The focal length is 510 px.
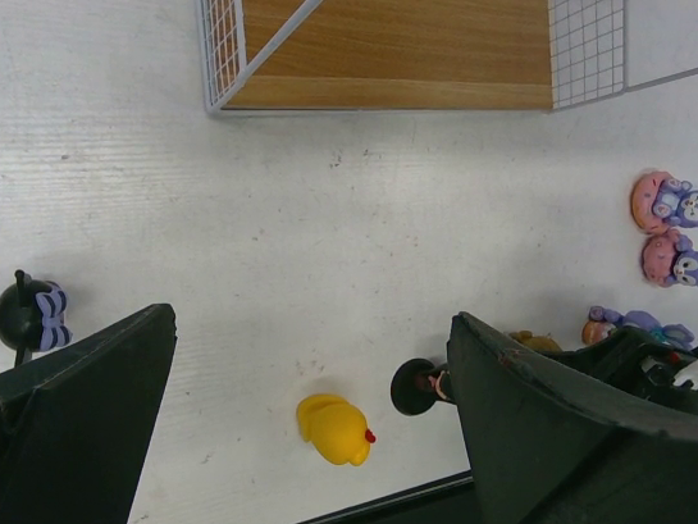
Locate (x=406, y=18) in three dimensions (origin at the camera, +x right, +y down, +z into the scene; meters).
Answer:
(0.042, -0.178, 0.369)

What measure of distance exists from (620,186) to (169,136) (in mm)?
428

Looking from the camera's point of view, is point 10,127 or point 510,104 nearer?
point 10,127

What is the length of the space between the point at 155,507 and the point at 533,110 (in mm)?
432

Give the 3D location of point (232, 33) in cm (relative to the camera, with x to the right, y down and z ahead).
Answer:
(-6.4, -12.4, 27.0)

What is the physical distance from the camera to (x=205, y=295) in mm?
330

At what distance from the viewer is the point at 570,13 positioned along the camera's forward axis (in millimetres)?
462

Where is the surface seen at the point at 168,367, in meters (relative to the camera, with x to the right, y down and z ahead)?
(-0.053, 0.031, 0.144)

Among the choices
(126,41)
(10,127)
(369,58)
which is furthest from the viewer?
(369,58)

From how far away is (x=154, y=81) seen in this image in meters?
0.307

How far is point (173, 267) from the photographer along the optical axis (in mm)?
320

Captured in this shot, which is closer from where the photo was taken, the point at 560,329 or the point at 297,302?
the point at 297,302

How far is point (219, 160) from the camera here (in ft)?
1.079

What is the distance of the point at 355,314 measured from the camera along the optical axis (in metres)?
0.382

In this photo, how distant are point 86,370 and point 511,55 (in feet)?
1.367

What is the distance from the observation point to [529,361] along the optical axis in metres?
0.102

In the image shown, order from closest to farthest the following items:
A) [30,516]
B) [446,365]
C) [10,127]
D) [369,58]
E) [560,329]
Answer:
[30,516] → [10,127] → [369,58] → [446,365] → [560,329]

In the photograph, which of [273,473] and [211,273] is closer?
[211,273]

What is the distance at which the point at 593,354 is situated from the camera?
33.0 centimetres

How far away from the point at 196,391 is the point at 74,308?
94 mm

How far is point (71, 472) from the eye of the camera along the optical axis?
0.293ft

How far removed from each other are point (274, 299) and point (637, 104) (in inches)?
16.43

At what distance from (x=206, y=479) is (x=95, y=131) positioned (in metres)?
0.238
